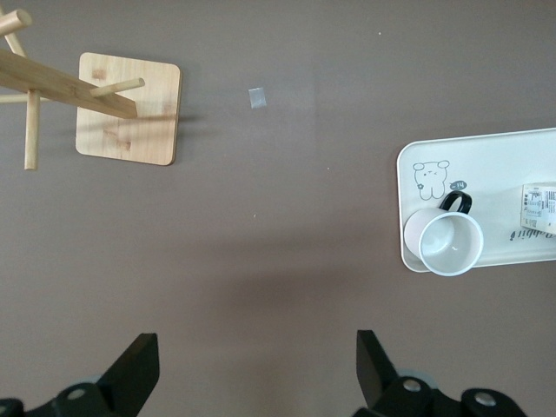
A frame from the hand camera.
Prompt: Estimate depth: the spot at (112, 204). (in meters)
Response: About 0.57 meters.

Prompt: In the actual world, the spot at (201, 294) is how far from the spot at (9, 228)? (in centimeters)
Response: About 35 centimeters.

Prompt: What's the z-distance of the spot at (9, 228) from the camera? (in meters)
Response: About 0.58 meters.

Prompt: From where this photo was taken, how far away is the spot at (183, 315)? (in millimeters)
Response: About 596 millimeters.

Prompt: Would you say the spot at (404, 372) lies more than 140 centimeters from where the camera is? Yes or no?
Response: No.

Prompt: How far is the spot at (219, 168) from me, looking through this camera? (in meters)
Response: About 0.56 meters.

